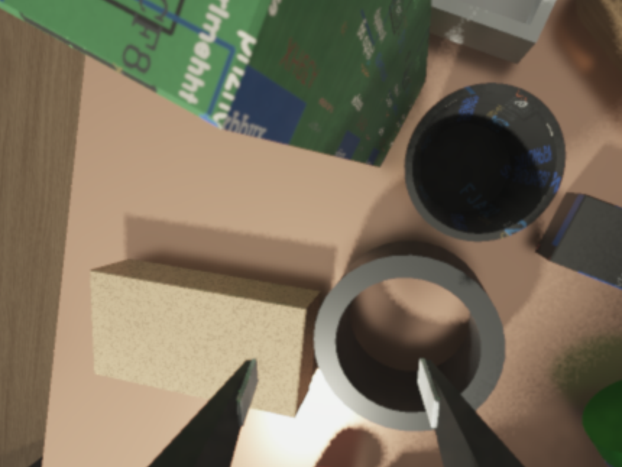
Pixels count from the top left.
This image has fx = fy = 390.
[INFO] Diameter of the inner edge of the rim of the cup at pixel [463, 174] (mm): 56
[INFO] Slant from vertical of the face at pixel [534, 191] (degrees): 2
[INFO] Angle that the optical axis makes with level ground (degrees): 73
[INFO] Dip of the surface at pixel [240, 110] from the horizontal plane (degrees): 90
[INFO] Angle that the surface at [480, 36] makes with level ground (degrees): 90
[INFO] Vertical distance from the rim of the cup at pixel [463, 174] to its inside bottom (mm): 66
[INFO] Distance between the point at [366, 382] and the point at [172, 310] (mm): 127
